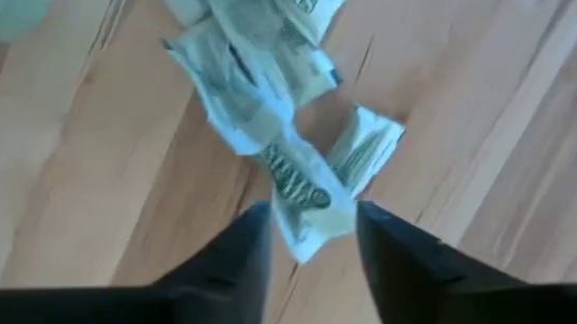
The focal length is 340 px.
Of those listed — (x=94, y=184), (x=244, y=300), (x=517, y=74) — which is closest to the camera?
(x=244, y=300)

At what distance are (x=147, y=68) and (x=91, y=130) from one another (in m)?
0.04

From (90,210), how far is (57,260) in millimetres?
32

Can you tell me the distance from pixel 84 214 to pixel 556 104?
0.696 feet

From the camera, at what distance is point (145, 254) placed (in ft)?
0.52

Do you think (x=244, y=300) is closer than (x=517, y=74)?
Yes

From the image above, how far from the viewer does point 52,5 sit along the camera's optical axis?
0.492ft

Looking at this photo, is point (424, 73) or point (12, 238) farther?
point (12, 238)

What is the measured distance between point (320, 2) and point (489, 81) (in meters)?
0.08

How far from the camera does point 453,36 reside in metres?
0.14

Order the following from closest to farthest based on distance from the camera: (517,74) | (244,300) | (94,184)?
1. (244,300)
2. (517,74)
3. (94,184)

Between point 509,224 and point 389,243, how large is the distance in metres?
0.10

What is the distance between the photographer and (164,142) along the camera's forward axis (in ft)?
0.50

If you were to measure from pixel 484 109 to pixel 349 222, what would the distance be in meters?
0.07

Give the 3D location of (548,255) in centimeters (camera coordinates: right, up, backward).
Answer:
(10.9, -3.9, -14.4)

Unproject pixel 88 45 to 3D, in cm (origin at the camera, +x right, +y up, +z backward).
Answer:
(-9.1, 5.3, -15.1)

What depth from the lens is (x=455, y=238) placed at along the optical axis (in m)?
0.15

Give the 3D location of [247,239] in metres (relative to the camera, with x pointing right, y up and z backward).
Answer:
(-0.010, -0.018, -0.078)

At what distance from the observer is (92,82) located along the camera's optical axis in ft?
0.50

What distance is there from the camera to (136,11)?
14.7cm

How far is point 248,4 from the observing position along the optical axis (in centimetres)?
13.5

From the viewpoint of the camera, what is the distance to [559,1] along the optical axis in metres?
0.13

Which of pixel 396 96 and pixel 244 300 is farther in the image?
pixel 396 96
